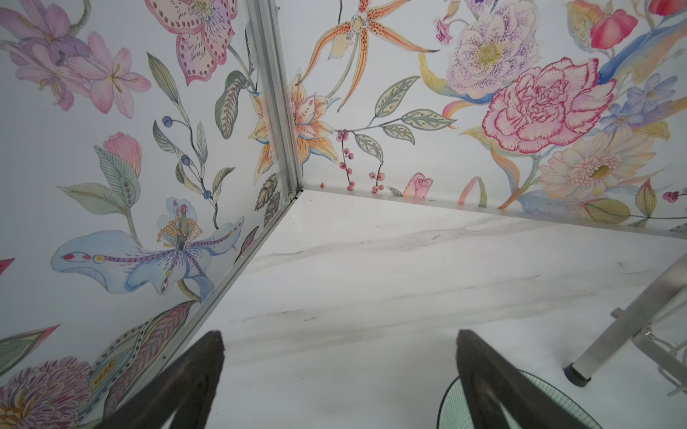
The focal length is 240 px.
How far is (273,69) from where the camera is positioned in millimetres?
425

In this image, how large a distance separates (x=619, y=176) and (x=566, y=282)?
0.23 m

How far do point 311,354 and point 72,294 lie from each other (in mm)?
232

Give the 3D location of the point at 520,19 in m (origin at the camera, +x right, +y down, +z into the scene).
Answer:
(0.249, -0.244, 0.332)

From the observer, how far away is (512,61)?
35.6 centimetres

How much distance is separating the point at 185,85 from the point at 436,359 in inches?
16.37

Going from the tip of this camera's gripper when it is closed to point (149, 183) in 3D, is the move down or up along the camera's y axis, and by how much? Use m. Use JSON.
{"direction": "up", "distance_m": 0.078}

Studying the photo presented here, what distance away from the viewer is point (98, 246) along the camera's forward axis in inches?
9.43

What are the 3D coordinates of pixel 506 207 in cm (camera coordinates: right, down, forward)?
(31.9, -0.2, 46.2)

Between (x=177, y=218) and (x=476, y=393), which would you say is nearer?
(x=476, y=393)

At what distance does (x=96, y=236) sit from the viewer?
0.24m

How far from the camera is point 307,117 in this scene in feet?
1.60

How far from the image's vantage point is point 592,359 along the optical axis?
210 millimetres

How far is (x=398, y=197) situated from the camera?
520 mm

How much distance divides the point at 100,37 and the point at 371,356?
38.6 cm

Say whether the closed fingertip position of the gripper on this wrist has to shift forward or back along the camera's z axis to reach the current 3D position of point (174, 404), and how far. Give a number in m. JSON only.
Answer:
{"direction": "back", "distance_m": 0.026}

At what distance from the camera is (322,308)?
0.30m

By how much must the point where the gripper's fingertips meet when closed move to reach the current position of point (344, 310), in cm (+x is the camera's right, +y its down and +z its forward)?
(0.6, 6.6, 20.2)

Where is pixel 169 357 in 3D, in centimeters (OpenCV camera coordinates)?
(-21.7, 17.8, 30.6)

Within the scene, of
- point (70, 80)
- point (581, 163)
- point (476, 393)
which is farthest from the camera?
point (581, 163)

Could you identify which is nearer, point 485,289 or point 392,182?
point 485,289

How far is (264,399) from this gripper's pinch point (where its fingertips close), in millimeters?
191

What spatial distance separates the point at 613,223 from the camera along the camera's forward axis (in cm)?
42.0

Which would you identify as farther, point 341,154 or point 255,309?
point 341,154

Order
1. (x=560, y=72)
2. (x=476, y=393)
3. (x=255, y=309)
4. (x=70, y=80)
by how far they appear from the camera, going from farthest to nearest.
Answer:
(x=560, y=72)
(x=255, y=309)
(x=70, y=80)
(x=476, y=393)

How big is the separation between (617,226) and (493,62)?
346mm

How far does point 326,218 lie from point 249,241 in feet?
0.52
